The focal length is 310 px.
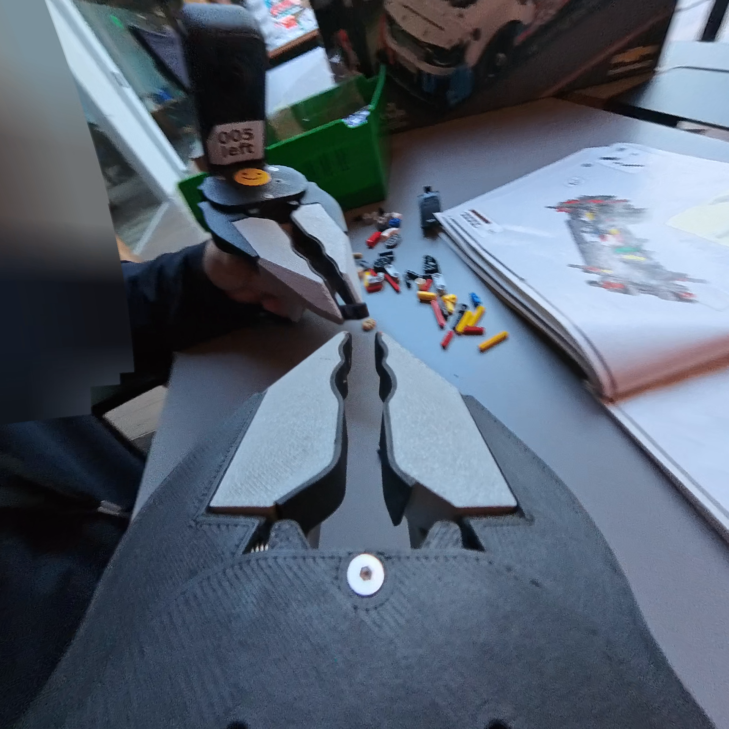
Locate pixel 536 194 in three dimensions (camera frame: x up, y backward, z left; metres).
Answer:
(0.170, -0.308, -0.173)

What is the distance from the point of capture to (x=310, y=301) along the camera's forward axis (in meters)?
0.178

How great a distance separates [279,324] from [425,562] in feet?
0.987

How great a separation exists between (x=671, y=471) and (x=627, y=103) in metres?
0.467

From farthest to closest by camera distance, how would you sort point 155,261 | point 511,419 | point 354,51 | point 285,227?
point 354,51, point 155,261, point 285,227, point 511,419

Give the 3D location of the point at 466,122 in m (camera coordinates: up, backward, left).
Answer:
(0.388, -0.491, -0.163)

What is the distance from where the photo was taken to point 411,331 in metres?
0.259

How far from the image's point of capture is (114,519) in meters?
0.240

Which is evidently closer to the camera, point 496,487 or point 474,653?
point 474,653

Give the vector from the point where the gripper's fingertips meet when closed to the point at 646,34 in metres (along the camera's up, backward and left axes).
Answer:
(0.392, -0.223, -0.346)

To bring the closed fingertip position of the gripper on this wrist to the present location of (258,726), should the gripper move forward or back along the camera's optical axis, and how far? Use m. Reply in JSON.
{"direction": "back", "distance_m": 0.116}

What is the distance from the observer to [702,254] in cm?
19.7

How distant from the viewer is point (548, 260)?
0.237 metres

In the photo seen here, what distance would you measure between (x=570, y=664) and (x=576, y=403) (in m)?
0.173

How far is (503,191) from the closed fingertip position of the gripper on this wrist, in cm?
29.7

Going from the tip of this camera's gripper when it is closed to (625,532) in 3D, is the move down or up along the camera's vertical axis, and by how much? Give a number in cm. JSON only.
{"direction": "down", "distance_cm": 9.2}

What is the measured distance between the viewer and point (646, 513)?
5.64 inches

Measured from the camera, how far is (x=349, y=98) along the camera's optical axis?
1.549 feet

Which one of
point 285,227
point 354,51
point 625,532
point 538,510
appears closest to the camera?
point 538,510

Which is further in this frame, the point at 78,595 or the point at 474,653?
the point at 78,595

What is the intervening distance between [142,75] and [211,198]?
6.034m

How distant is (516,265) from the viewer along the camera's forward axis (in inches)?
9.47

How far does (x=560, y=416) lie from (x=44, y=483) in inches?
13.61

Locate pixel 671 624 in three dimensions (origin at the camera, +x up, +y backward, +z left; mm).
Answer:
(-103, -121, -122)

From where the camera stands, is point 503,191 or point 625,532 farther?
point 503,191

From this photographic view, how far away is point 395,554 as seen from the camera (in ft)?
0.172

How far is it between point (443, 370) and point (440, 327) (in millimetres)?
42
